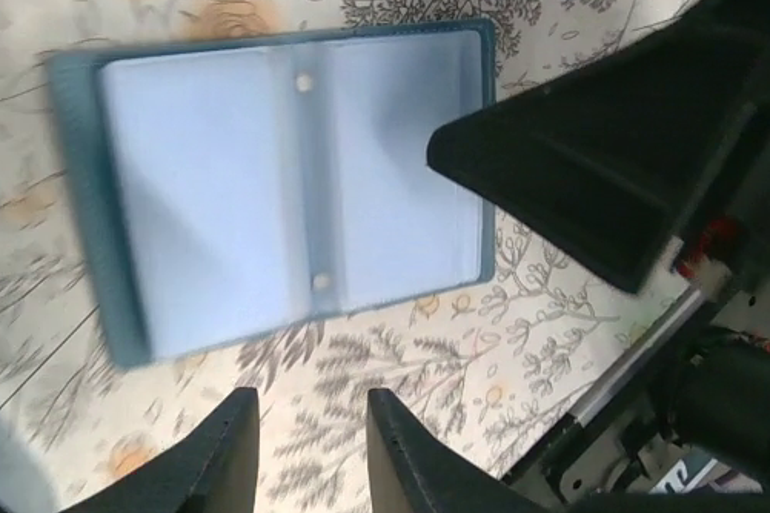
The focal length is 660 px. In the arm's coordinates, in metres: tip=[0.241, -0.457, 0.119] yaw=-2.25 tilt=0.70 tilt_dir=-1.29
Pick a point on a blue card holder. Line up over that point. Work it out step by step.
Blue card holder: pixel (269, 214)
Spot straight below the gripper: (204, 291)
Gap right in the picture ≈ 0.026 m
Gap up in the picture ≈ 0.024 m
Picture right, in the arm's axes = (cos(yaw), sin(yaw)) = (cos(-2.25), sin(-2.25)) = (-0.628, -0.778)
Picture up, in the arm's axes = (-sin(yaw), cos(yaw)) = (0.778, -0.628)
Move = gap right × picture right + gap up × picture up = 0.026 × (-0.628, -0.778) + 0.024 × (0.778, -0.628) = (0.002, -0.035) m
Goal = tip + move = (0.241, -0.457) + (0.002, -0.035) = (0.243, -0.492) m
Length of the move = √(0.002² + (-0.035)²) = 0.035 m
Lined up already (within 0.02 m)? 0.035 ≥ 0.02, so no
